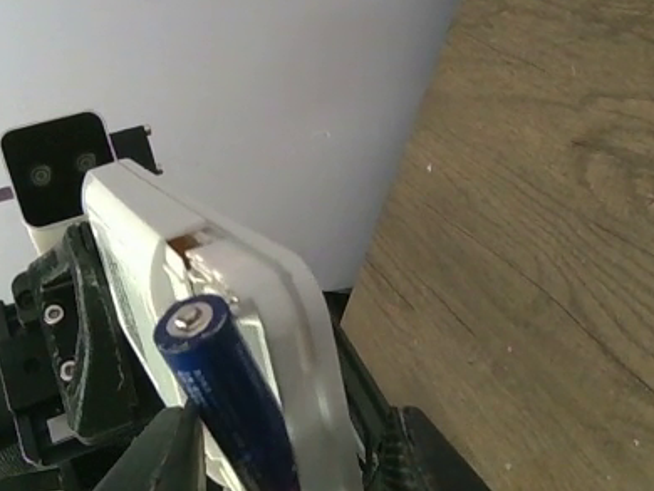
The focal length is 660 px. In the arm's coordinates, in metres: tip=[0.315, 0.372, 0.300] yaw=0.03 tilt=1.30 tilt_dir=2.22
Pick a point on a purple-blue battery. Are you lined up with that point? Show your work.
Purple-blue battery: at (202, 347)
Where the gripper would land, going straight down: (312, 445)
Offset right in the image ≈ 0.010 m (measured in the arm's xy plane; from this camera angle, the point appears left of the landing spot)
Offset up in the image ≈ 0.010 m
Image right, in the arm's axes = (cos(yaw), sin(yaw)) = (cos(0.03), sin(0.03)) = (1.000, 0.030)
Image up, in the arm's axes = (-sin(yaw), cos(yaw)) = (-0.030, 1.000)
Move = offset right * image right + offset up * image up = 0.010 * (1.000, 0.030) + 0.010 * (-0.030, 1.000) = (0.010, 0.010) m
Goal = tip + move = (0.315, 0.372) + (0.010, 0.010) = (0.325, 0.382) m
Length of the move = sqrt(0.010^2 + 0.010^2) = 0.014 m
Lined up (within 0.02 m)? 0.014 < 0.02, so yes
